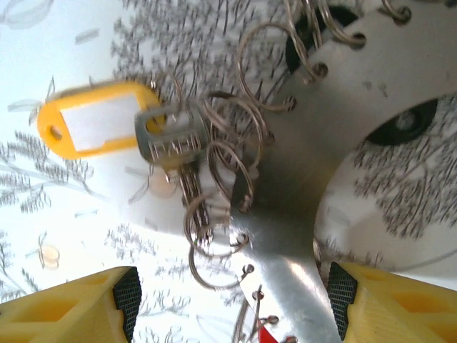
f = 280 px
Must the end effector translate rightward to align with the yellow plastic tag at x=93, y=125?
no
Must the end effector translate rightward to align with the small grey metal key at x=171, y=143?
no
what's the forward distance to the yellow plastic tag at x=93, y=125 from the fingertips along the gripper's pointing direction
approximately 30 millimeters
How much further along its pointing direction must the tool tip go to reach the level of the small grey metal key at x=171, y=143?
approximately 16 millimeters
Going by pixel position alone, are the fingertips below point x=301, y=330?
no
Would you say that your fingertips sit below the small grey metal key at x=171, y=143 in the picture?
yes
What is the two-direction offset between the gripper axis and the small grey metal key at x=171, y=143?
20 millimeters to the left and 42 millimeters up
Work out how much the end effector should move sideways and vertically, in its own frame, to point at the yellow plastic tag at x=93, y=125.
51 millimeters to the left and 44 millimeters up
